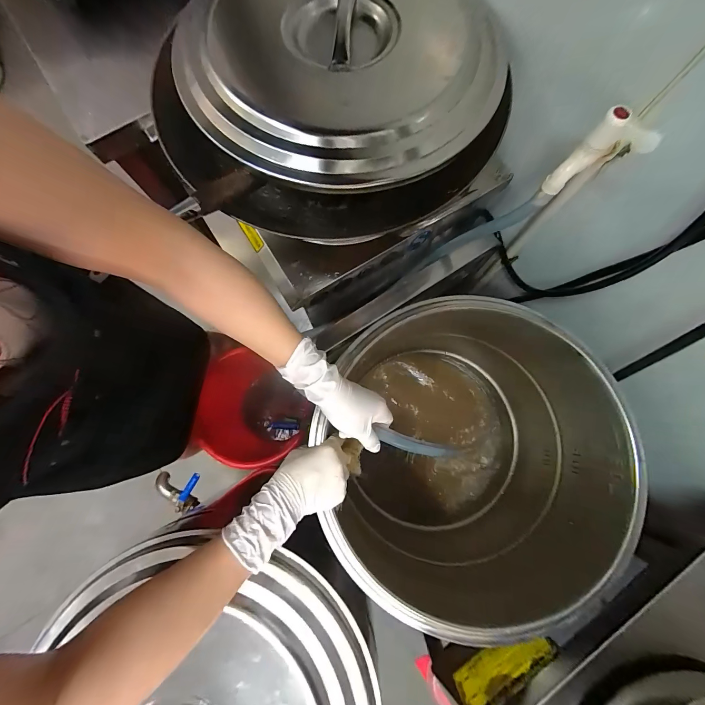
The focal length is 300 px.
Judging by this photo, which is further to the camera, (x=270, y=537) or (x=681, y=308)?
(x=681, y=308)

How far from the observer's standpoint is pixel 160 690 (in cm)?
32.5

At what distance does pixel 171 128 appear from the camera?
1.560ft

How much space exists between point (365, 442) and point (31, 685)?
30.7 cm

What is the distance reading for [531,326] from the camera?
0.43m

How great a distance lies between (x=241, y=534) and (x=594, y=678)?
49.8 centimetres

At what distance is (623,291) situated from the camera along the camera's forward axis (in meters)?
0.47

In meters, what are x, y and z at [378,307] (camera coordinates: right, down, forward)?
(0.048, -0.084, 0.553)

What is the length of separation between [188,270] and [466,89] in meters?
0.35

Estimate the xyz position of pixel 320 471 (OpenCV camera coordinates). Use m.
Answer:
(-0.039, 0.144, 0.362)

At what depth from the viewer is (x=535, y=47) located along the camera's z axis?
1.358 ft

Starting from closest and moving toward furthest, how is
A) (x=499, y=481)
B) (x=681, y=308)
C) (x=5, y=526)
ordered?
(x=681, y=308) → (x=499, y=481) → (x=5, y=526)

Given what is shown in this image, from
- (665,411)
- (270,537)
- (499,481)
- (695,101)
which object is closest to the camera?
(270,537)

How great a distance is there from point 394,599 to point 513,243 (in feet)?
1.97

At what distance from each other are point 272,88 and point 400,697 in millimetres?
1470

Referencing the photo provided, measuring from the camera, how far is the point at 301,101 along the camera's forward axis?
0.41m

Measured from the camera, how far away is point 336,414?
1.156 ft

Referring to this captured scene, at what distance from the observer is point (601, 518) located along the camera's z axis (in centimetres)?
44.9

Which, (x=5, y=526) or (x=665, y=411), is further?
(x=5, y=526)

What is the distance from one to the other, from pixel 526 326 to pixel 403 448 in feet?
0.82

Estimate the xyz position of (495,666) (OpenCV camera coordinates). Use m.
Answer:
(0.210, 0.461, 0.437)

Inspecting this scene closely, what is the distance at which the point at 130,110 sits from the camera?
746 mm

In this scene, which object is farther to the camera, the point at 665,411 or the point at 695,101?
the point at 665,411
